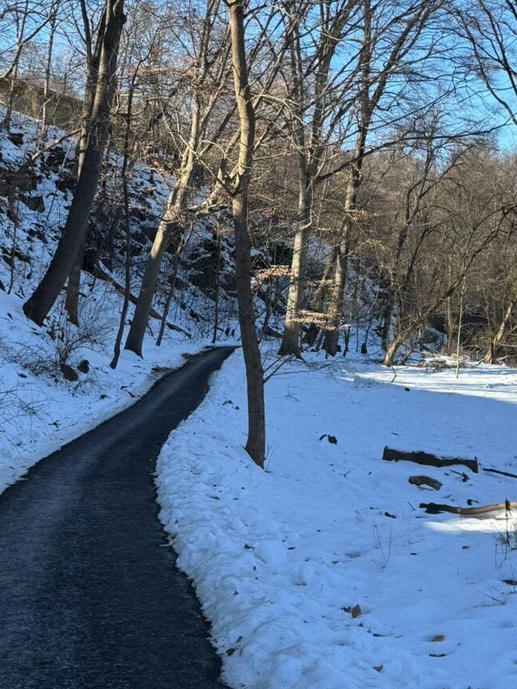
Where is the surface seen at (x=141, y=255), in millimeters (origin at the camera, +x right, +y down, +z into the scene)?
(-6609, -5059, 47660)

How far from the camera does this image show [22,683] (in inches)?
199

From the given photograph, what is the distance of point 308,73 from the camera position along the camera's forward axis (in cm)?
2153

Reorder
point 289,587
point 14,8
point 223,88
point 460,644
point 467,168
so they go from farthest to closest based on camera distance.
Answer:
1. point 467,168
2. point 14,8
3. point 223,88
4. point 289,587
5. point 460,644

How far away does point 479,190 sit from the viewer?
149 ft

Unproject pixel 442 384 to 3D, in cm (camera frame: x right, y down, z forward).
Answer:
(555, 113, 2794)

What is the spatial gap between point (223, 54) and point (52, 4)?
7.08 meters

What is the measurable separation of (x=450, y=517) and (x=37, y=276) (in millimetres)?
24498

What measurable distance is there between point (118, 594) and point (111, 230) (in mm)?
35700

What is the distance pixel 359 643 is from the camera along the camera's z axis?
6060 mm

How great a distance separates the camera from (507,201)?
41784mm

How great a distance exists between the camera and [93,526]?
29.1ft

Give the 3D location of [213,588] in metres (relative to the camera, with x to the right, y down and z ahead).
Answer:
(-0.39, 1.93, 7.10)

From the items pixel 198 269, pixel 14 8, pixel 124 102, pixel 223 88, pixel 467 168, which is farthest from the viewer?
pixel 198 269

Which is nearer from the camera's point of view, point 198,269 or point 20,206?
point 20,206

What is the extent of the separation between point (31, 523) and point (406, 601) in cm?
375

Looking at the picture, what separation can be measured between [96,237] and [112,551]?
32135 millimetres

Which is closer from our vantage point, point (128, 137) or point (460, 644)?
point (460, 644)

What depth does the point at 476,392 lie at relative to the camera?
25198 mm

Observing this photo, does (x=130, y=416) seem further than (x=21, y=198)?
No

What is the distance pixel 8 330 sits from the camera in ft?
66.7

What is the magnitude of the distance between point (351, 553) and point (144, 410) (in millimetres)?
11495

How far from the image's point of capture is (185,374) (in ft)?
93.1
